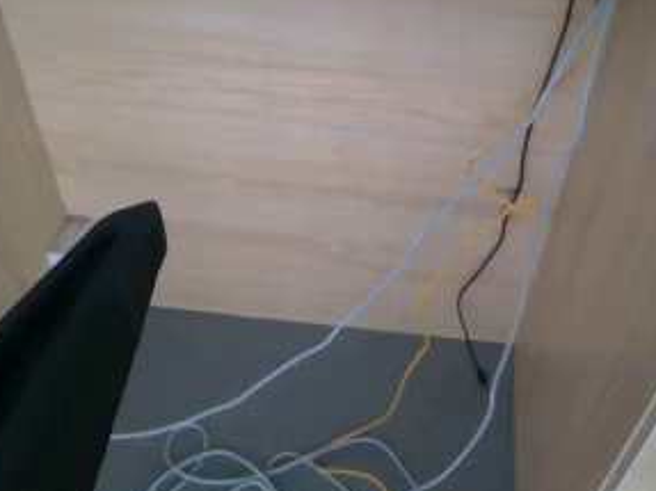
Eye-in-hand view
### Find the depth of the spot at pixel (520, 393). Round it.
Approximately 114 cm.

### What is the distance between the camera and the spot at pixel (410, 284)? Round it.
About 120 cm from the camera.

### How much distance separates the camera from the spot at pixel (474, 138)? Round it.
Roughly 99 cm.

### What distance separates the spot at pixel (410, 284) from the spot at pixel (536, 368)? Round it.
Best guess: 25 cm.

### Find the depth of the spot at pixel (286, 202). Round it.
That's 112 cm.

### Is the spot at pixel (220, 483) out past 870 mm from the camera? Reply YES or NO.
YES

